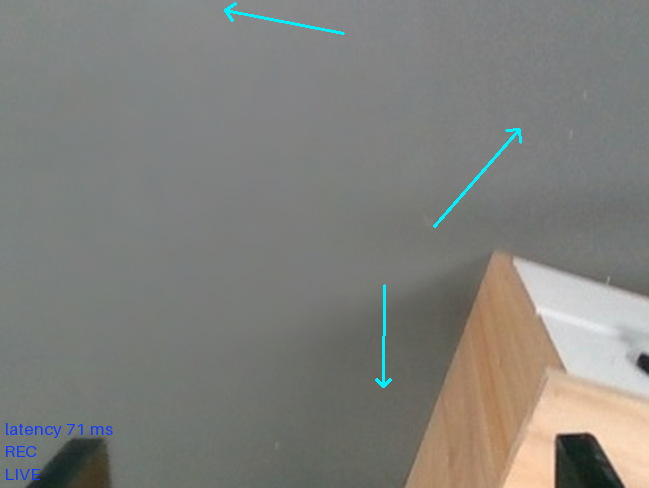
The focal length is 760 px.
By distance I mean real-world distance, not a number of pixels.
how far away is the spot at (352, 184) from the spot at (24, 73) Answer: 25.3 cm
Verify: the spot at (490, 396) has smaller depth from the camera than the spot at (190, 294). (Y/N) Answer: Y
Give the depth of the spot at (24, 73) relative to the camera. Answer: 56.7 cm
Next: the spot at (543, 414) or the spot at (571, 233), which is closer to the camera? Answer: the spot at (543, 414)
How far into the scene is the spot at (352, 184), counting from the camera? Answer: 57.2 cm
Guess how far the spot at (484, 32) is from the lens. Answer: 53.1 cm
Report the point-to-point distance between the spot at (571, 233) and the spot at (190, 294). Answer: 29.9 cm
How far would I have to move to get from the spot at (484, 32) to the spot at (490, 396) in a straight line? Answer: 25.3 cm
